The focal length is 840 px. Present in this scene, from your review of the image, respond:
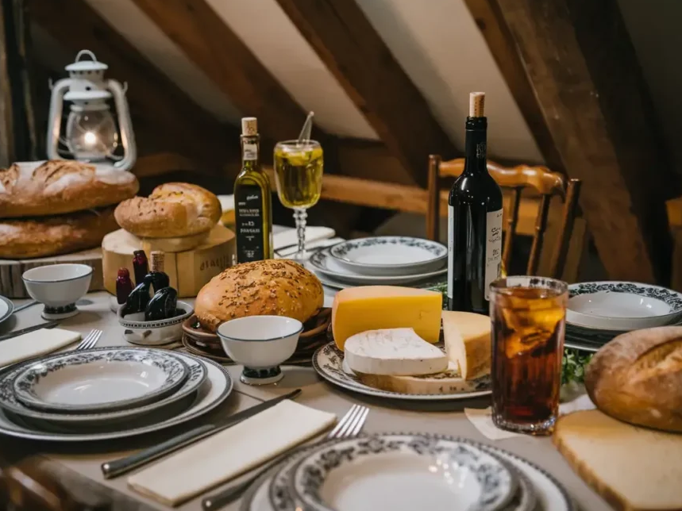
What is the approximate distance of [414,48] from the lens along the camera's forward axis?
3117 mm

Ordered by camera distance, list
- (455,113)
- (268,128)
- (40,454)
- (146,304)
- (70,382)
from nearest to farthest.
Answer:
(40,454), (70,382), (146,304), (455,113), (268,128)

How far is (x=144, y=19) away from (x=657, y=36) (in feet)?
7.46

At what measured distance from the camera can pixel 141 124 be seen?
478cm

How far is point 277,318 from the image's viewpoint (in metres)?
1.22

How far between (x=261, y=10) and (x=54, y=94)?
110 centimetres

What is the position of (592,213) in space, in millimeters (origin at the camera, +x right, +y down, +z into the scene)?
(833, -141, 2790)

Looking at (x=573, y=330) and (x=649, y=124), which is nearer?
(x=573, y=330)

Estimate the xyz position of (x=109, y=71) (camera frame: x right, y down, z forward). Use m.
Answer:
(-1.17, -0.94, 4.21)

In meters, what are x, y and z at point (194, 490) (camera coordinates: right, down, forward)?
(-0.15, 0.24, 0.86)

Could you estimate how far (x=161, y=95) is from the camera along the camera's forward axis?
14.4ft

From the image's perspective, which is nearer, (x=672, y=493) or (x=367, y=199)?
(x=672, y=493)

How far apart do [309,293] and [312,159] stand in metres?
0.41

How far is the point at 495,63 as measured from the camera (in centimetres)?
286

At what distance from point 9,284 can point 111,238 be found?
0.74ft

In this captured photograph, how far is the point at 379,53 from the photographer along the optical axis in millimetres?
3217

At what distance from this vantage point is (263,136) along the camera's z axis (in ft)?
13.9

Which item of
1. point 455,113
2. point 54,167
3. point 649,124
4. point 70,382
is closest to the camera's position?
point 70,382

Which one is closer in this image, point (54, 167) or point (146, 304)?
point (146, 304)

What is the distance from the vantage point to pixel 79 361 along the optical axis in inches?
46.3

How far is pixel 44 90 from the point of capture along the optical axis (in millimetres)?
4613

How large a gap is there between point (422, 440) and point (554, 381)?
0.67 ft

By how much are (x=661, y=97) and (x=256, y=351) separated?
6.58 ft
